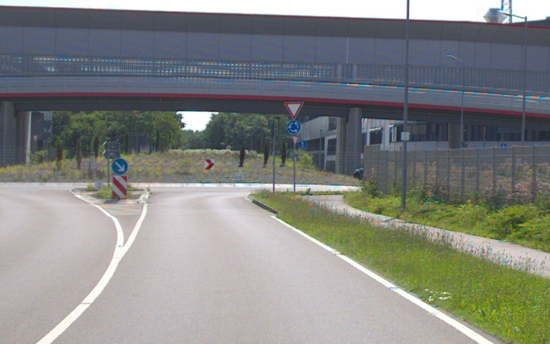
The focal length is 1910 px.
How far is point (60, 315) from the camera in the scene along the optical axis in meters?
18.8

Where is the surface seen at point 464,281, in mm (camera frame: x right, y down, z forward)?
(2241, 1285, 22496)

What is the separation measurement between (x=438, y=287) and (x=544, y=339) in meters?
6.64

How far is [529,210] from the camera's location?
131 ft

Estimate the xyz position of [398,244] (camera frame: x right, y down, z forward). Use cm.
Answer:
(202, 118, 3113)

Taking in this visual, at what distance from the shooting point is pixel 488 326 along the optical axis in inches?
685

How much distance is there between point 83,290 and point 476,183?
30.7 meters

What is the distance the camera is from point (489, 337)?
16331 millimetres

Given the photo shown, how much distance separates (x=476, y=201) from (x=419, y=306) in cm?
3229

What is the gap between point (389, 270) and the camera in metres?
25.9

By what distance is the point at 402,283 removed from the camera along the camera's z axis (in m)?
23.6

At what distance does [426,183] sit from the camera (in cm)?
6280

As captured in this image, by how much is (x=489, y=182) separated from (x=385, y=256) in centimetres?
2191

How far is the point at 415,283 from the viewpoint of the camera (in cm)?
2341

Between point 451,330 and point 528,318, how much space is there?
0.70m

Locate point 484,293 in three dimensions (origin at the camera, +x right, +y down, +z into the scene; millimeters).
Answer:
(2228, 1283, 20215)

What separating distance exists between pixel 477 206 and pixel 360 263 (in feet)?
66.2

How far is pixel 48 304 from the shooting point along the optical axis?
20.4 meters
